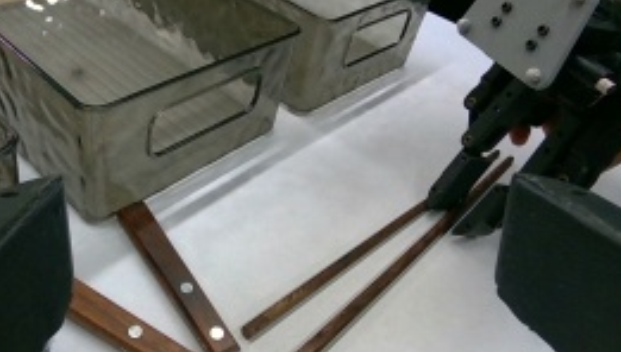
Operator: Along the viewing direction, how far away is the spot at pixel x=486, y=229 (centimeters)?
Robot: 31.3 cm
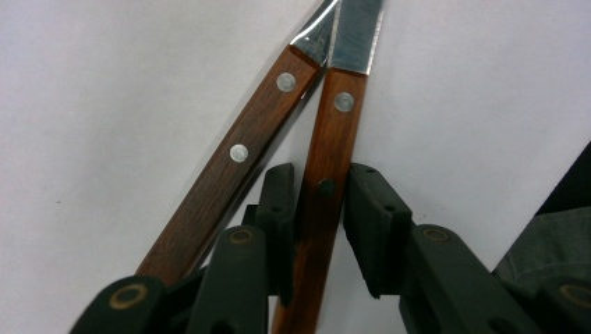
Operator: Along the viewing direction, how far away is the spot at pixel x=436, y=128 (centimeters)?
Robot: 10.5 cm
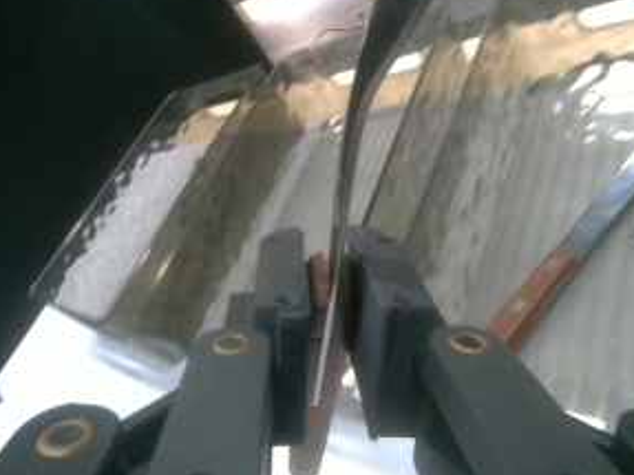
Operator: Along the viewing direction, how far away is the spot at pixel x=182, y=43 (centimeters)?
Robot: 144.8 cm
